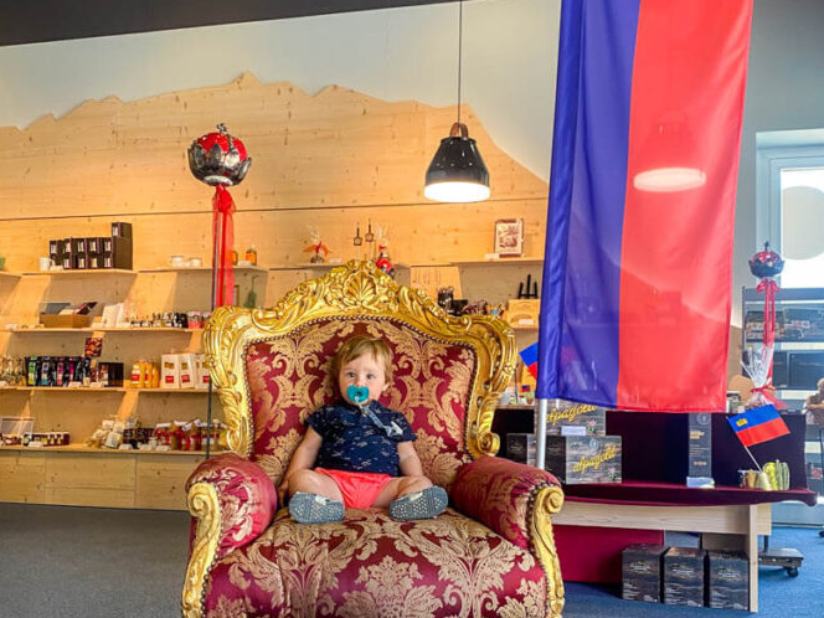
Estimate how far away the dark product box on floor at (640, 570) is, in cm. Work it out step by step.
Edges: (642, 544), (642, 602)
True size ≈ 26.6 cm
Size in the image = 602 − 544 = 58 px
Focal length ≈ 890 px
Depth = focal length × true size / size in the image = 890 × 26.6 / 58 = 408.2 cm
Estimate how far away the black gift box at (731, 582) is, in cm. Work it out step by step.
Edges: (729, 552), (729, 610)
True size ≈ 25.8 cm
Size in the image = 610 − 552 = 58 px
Depth = focal length × true size / size in the image = 890 × 25.8 / 58 = 395.9 cm
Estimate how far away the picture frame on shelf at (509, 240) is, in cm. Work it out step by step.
Edges: (509, 218), (509, 258)
True size ≈ 29.9 cm
Size in the image = 258 − 218 = 40 px
Depth = focal length × true size / size in the image = 890 × 29.9 / 40 = 665.3 cm
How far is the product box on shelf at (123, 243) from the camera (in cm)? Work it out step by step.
Edges: (122, 221), (122, 270)
True size ≈ 39.4 cm
Size in the image = 270 − 221 = 49 px
Depth = focal length × true size / size in the image = 890 × 39.4 / 49 = 715.6 cm
